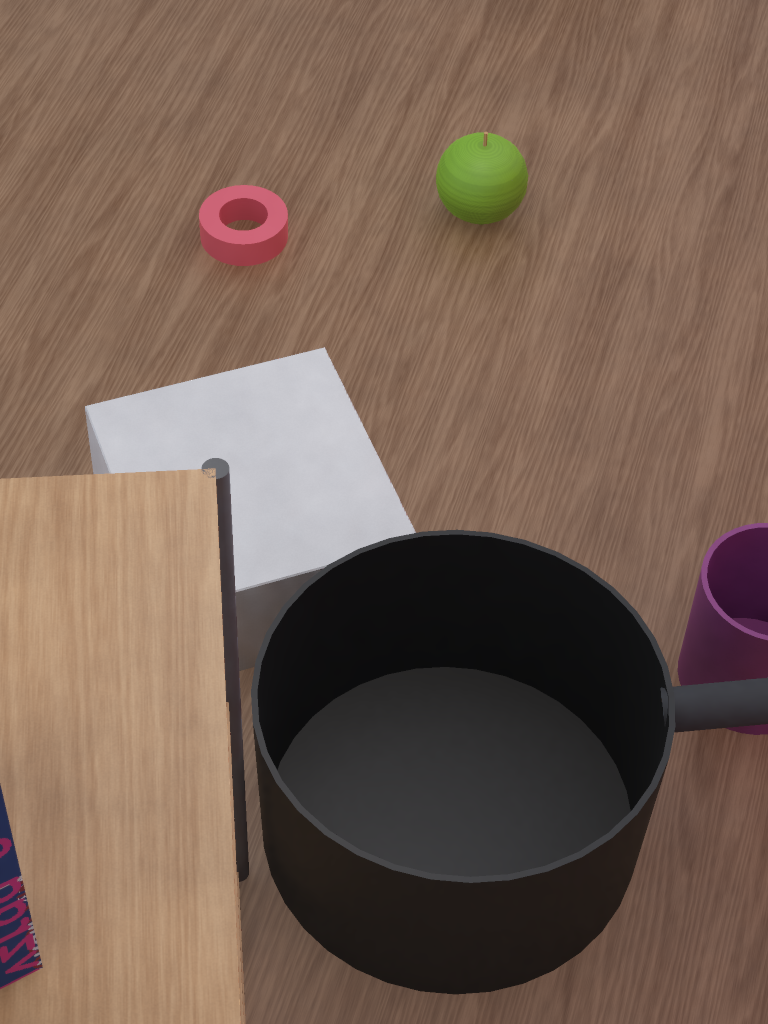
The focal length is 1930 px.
the pot @ <464, 755> depth from viewpoint	1020 millimetres
pixel <249, 450> distance from the pot @ <464, 755>	204 millimetres
est. distance pixel <421, 974> to pixel <549, 726>	169 millimetres
